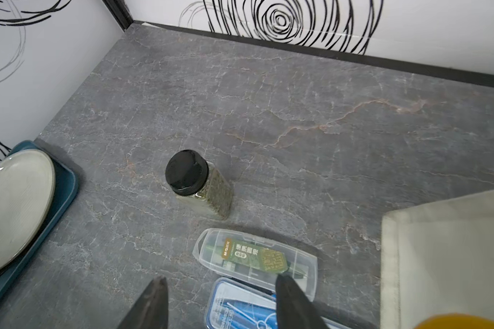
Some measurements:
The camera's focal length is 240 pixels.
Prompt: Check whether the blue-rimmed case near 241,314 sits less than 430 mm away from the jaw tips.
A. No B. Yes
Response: B. Yes

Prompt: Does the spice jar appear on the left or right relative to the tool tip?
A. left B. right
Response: A. left

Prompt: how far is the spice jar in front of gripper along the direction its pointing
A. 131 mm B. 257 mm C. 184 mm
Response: A. 131 mm

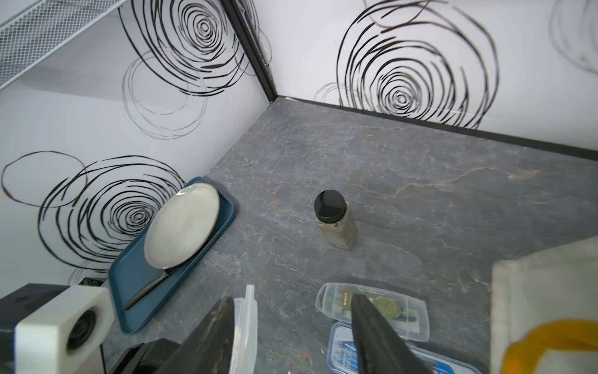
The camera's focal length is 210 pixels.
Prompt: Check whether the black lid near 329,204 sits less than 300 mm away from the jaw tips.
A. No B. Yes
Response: B. Yes

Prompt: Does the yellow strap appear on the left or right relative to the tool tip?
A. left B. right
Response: B. right

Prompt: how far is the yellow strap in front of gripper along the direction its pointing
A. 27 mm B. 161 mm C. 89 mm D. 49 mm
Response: A. 27 mm

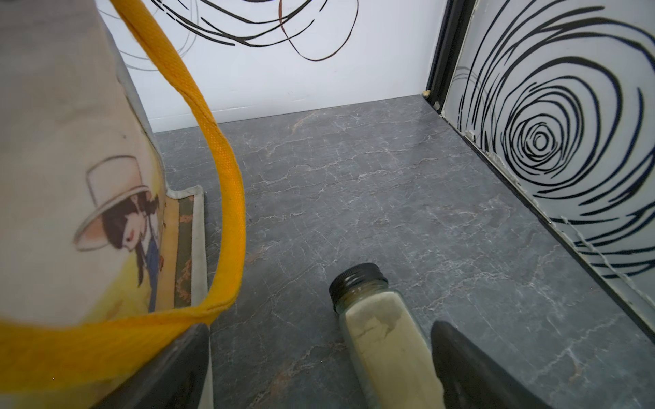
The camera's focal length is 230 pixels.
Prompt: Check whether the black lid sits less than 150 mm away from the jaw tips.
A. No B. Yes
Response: B. Yes

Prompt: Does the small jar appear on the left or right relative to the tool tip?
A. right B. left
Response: A. right

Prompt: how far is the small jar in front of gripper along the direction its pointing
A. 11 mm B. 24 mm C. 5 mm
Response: B. 24 mm

